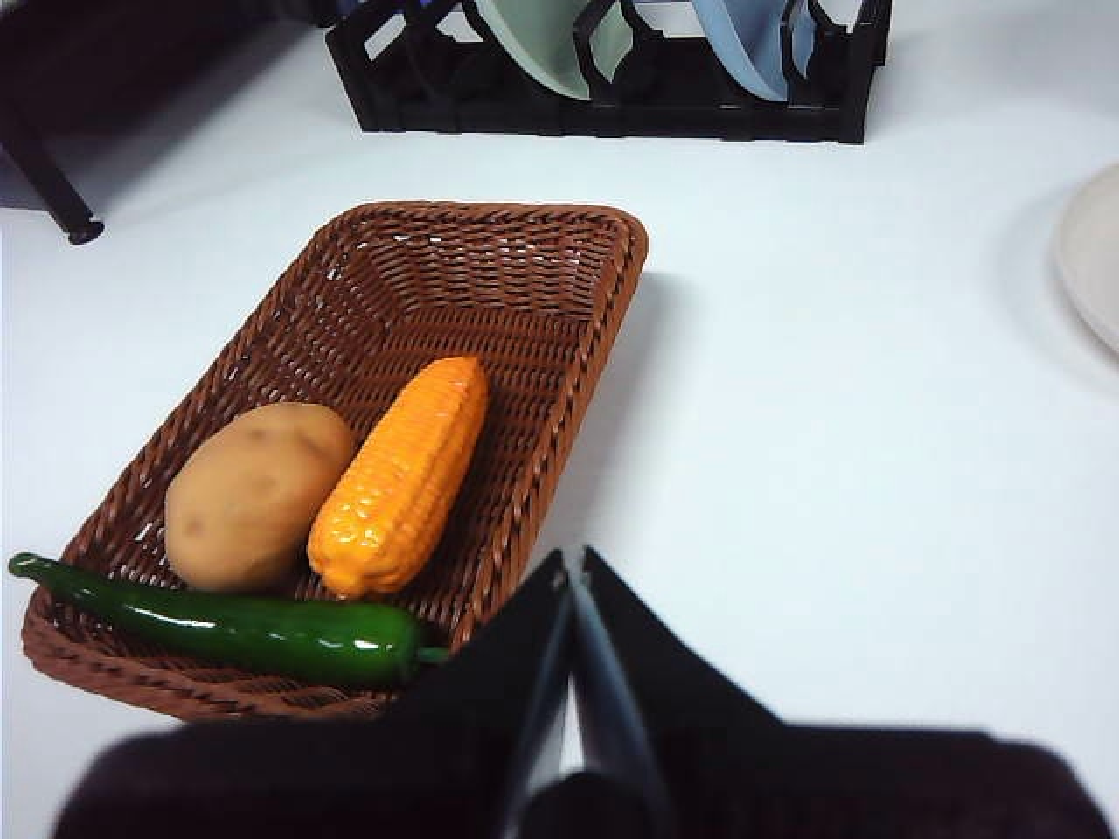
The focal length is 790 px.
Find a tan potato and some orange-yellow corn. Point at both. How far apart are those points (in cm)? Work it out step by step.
Tan potato: pixel (254, 493), depth: about 32.5 cm
Orange-yellow corn: pixel (403, 472), depth: about 32.4 cm
Offset in the image plane: about 6.1 cm
Depth offset = 32.5 - 32.4 = 0.1 cm
Total distance = sqrt(offset in the image plane^2 + depth offset^2) = sqrt(6.1^2 + 0.1^2) = 6.1 cm
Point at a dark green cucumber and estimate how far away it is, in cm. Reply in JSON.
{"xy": [228, 626], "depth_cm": 30.8}
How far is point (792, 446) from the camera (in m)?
0.38
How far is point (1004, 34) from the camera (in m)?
0.59
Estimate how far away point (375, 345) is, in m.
0.46
